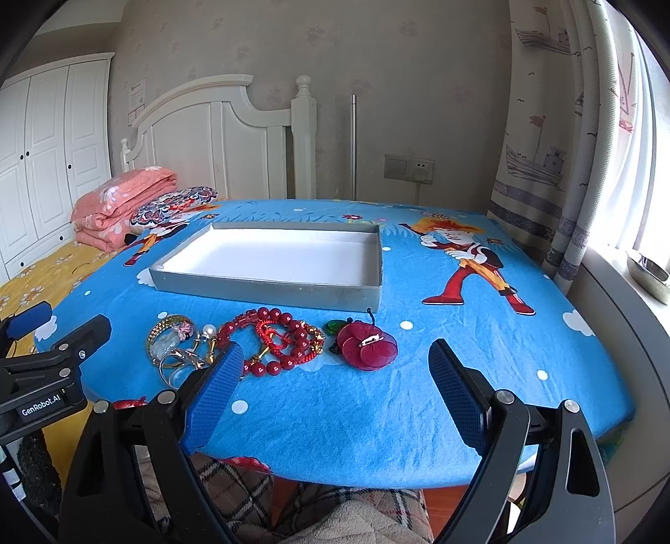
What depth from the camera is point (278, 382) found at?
0.185 m

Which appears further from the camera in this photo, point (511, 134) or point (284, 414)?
point (511, 134)

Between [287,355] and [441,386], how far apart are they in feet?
0.464

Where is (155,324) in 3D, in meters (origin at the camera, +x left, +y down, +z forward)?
(0.183, 0.049, 0.211)

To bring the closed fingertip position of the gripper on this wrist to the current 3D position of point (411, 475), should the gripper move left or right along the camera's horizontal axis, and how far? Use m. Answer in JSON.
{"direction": "right", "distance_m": 0.045}

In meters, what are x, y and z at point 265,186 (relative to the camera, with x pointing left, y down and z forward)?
(0.297, -0.375, 1.000)

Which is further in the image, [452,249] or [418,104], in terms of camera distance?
[418,104]

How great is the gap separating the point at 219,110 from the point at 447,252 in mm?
1109

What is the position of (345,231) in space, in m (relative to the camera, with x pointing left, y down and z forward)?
(-0.013, -0.070, 0.393)

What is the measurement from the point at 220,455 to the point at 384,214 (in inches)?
20.21

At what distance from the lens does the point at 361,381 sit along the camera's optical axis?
188 millimetres

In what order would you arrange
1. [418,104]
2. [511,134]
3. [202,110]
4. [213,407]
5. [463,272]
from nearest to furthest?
[213,407], [463,272], [511,134], [418,104], [202,110]

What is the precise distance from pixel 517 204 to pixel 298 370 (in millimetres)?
600

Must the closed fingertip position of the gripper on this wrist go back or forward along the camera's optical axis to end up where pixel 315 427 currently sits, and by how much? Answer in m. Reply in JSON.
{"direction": "forward", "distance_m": 0.024}

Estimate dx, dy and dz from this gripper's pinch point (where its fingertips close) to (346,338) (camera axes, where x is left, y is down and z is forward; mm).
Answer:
(-6, 12, 72)

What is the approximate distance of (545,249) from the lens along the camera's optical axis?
46.1 cm

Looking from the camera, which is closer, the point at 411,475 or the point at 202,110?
the point at 411,475

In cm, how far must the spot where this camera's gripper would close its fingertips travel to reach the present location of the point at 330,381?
7.3

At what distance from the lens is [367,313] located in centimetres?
25.8

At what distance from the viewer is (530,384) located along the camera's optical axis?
0.536 feet

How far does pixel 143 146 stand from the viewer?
3.710 ft

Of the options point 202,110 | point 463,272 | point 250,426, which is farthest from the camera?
point 202,110

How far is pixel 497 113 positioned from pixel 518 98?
0.245 m

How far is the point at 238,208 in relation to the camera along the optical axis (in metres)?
0.567

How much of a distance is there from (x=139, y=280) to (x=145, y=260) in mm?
73

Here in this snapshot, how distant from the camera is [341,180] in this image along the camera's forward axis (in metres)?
0.937

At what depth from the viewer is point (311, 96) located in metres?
0.764
